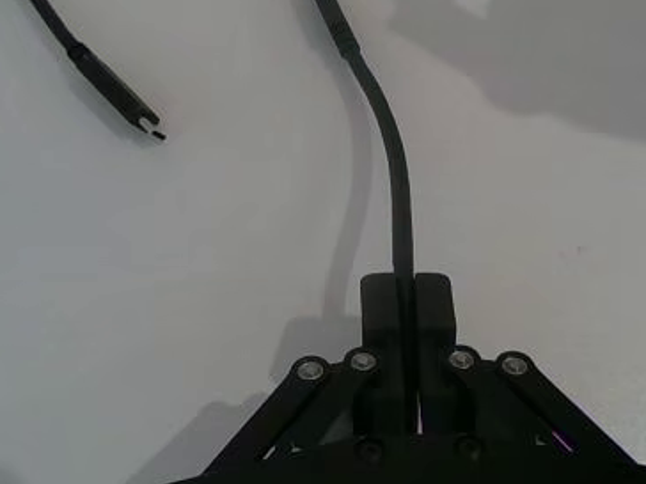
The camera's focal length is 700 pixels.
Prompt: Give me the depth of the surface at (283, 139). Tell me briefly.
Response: From the lens, the surface at (283, 139) is about 24.1 centimetres away.

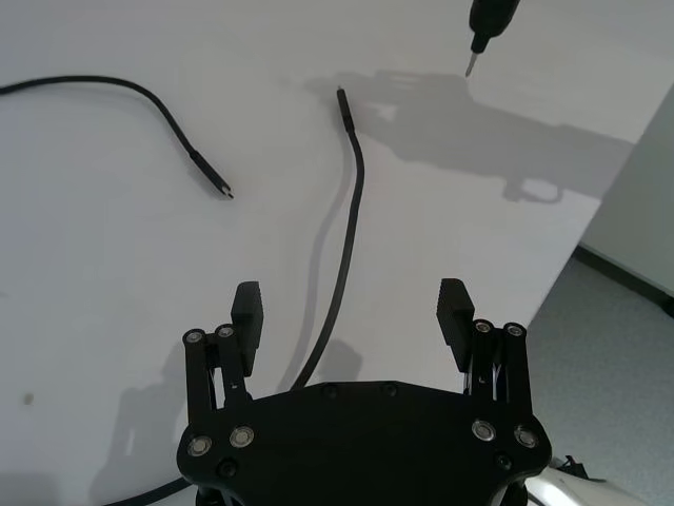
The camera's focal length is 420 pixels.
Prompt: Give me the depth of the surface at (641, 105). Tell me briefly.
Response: From the lens, the surface at (641, 105) is about 38.2 centimetres away.

